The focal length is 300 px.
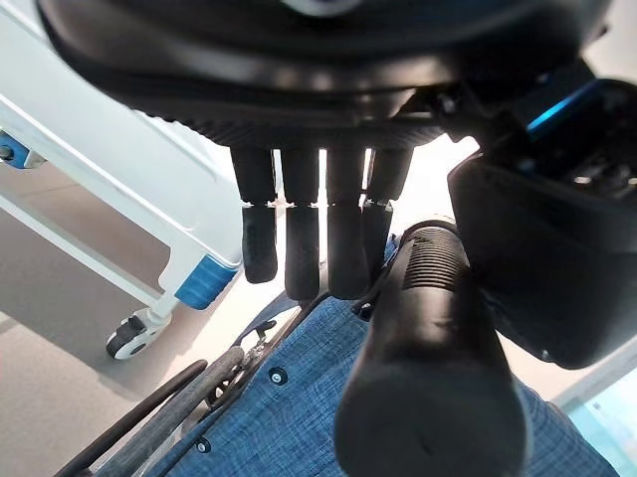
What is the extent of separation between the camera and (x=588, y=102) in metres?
0.05

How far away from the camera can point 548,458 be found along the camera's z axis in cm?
14.3

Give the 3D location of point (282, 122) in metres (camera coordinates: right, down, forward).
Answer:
(-0.011, -0.028, 0.068)

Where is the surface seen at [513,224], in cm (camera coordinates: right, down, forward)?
(3.7, -0.5, 6.3)

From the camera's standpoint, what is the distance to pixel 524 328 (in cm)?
7.1

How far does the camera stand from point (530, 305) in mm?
67

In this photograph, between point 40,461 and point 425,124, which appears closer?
point 425,124

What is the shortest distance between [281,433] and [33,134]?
57.8 cm

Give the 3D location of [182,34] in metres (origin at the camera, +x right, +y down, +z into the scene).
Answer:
(-0.023, -0.033, 0.047)

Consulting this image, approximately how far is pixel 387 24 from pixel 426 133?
0.106 feet

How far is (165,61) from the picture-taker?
52 mm

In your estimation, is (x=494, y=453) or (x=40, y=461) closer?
(x=494, y=453)

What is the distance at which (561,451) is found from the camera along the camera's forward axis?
0.14 meters

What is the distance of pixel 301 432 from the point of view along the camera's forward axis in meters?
0.16

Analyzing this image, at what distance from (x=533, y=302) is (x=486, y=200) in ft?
0.08

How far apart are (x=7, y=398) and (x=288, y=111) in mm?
796

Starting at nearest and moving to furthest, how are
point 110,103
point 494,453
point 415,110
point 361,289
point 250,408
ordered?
point 494,453, point 415,110, point 361,289, point 250,408, point 110,103

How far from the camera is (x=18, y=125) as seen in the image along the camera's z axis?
450 mm

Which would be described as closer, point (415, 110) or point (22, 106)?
point (415, 110)

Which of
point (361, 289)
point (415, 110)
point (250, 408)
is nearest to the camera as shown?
point (415, 110)

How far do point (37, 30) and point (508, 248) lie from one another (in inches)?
24.42

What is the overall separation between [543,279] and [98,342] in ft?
2.91

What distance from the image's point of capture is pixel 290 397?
0.17 metres
